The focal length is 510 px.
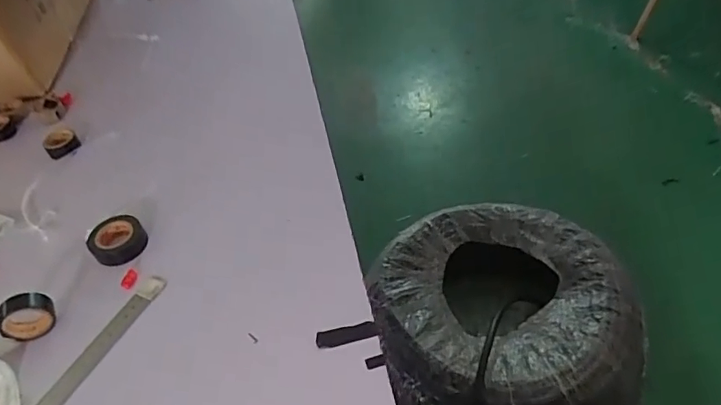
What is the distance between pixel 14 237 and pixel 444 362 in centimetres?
69.8

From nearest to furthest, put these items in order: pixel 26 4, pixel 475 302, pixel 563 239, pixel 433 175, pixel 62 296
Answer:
1. pixel 62 296
2. pixel 26 4
3. pixel 563 239
4. pixel 475 302
5. pixel 433 175

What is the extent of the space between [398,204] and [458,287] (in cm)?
61.1

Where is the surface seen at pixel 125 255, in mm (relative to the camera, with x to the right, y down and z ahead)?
(-232, 52, 503)

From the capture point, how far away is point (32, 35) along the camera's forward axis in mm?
747

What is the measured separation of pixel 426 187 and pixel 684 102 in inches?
35.98

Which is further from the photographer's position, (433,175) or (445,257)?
(433,175)

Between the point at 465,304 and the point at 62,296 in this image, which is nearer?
the point at 62,296

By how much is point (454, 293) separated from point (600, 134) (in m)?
0.974

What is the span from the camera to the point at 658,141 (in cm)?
178.7

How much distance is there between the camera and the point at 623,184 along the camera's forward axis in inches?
73.17

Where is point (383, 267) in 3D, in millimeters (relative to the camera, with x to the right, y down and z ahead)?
(49, 139, 1091)

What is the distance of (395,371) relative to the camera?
928 millimetres

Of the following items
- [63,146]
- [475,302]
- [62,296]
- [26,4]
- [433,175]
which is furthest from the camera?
[433,175]

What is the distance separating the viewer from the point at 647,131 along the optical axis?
1777mm

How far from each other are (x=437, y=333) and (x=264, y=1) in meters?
0.854

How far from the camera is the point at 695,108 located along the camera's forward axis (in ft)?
5.677

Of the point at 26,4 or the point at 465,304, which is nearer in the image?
the point at 26,4

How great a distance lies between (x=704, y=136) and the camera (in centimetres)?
177.0

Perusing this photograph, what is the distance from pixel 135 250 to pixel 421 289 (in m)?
0.662

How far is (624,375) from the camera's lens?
0.899 m

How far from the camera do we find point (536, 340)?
96.0 cm

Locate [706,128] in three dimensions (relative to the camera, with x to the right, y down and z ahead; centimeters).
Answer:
(119.1, -25.4, 175.9)
